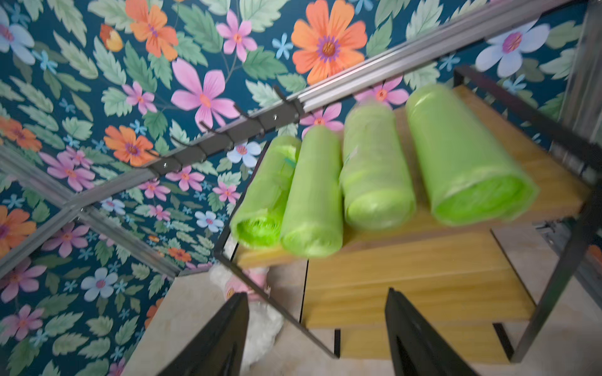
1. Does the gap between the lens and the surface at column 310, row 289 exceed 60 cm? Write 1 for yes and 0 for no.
0
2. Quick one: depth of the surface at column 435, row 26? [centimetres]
30.6 cm
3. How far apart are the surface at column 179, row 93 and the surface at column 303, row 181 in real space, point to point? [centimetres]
36.6 cm
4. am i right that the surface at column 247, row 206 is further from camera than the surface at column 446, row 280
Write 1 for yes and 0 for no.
0
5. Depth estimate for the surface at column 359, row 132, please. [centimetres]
20.1 cm
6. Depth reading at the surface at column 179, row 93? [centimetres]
40.5 cm
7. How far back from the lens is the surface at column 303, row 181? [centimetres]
18.8 cm
